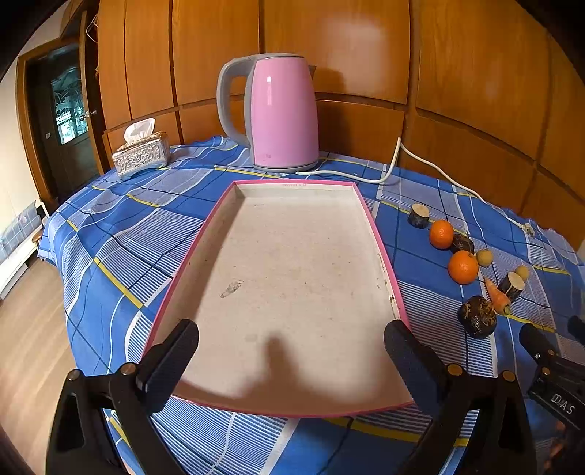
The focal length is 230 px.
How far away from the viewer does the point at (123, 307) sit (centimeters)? 18.8
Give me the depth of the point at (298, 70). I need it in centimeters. 30.1
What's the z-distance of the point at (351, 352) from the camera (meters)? 0.157
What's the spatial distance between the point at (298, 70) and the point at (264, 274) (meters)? 0.359
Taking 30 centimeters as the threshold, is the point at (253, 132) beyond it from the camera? Yes.
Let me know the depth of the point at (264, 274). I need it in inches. 8.7
